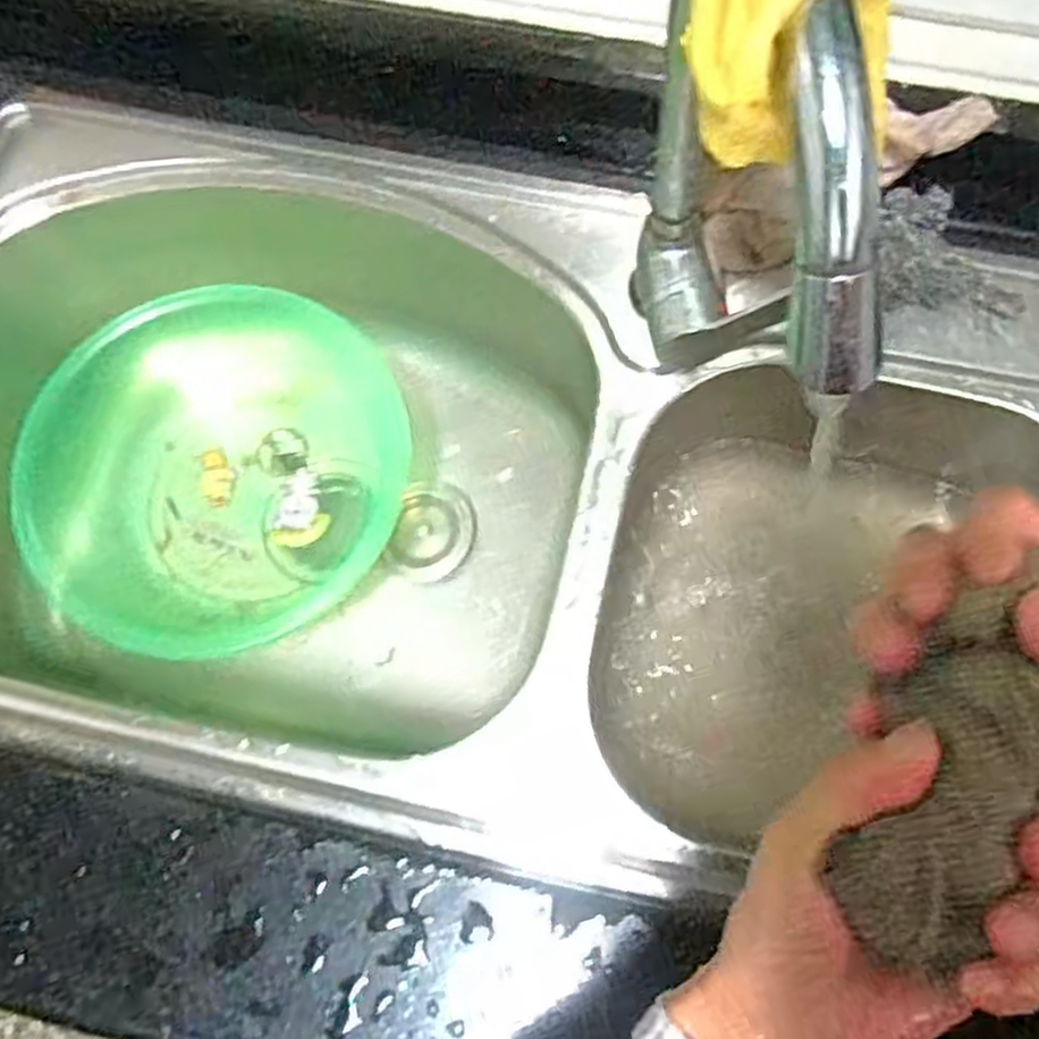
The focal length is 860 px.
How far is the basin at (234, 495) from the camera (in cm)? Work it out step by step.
Edge pixels: (10, 466), (414, 466)
True size ≈ 33.7 cm
Size in the image = 414 - 10 = 404 px
Depth = focal length * true size / size in the image = 860 * 33.7 / 404 = 71.7 cm
